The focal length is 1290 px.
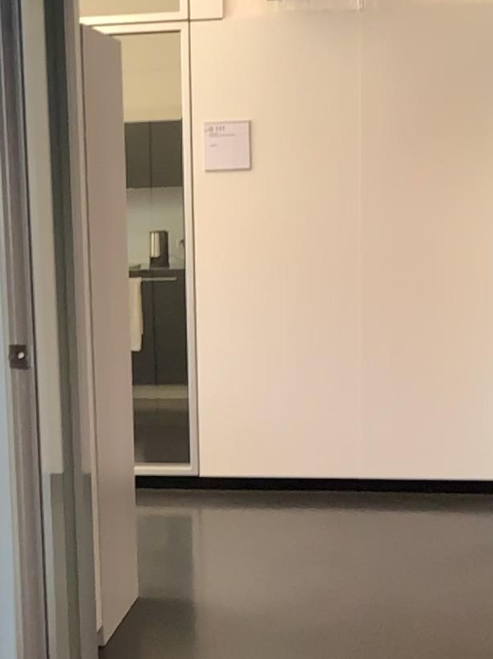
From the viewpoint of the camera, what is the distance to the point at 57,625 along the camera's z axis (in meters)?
3.09

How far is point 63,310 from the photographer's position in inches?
123

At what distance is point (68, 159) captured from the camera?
3280 mm

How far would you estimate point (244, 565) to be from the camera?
15.9ft

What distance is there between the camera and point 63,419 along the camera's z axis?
314 cm

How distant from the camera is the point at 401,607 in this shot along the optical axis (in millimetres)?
4294
